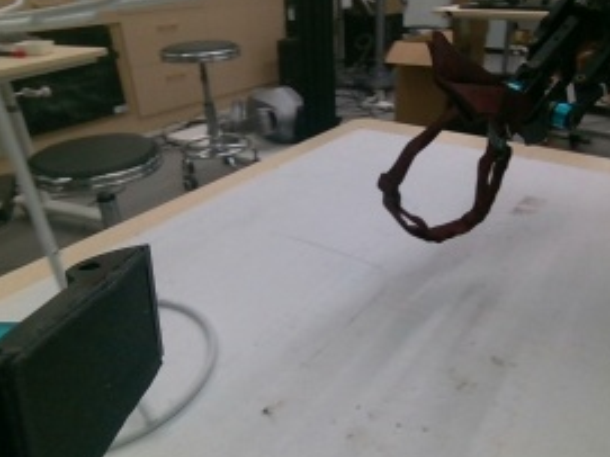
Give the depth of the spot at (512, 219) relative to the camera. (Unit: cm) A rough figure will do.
Approximately 47 centimeters.

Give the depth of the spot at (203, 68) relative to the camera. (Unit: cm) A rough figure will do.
Approximately 204 centimeters.

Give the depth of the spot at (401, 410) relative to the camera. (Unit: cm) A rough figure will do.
Approximately 27 centimeters.

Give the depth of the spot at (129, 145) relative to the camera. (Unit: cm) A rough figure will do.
Approximately 131 centimeters.

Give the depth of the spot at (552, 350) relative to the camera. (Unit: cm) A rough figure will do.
Approximately 30 centimeters.

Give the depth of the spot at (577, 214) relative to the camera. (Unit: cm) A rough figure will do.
Approximately 47 centimeters.

